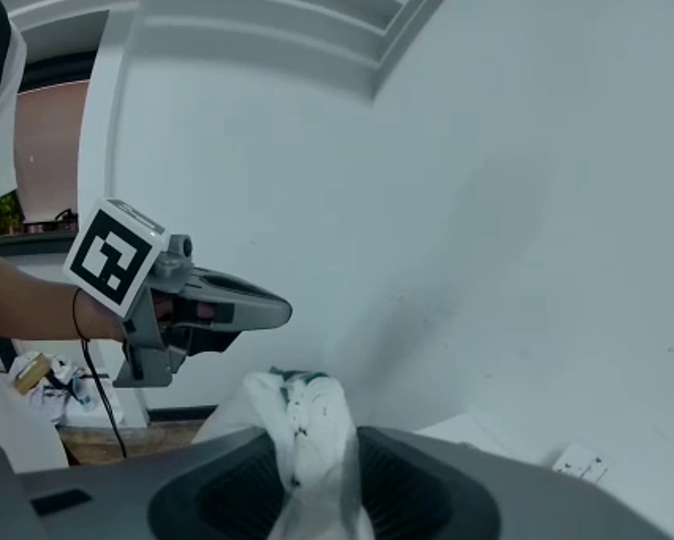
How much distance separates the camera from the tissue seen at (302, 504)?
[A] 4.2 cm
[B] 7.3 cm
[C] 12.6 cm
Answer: B
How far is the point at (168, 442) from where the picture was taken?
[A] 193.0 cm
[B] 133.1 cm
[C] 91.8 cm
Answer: C
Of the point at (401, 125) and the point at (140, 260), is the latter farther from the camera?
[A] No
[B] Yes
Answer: A
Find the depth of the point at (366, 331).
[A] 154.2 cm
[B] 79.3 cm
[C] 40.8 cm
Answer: B
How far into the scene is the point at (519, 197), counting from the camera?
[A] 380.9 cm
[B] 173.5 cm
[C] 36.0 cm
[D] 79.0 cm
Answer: C
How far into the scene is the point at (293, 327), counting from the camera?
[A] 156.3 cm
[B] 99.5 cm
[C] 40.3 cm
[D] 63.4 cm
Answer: B
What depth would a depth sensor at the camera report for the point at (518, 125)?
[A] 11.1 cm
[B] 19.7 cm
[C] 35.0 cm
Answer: C
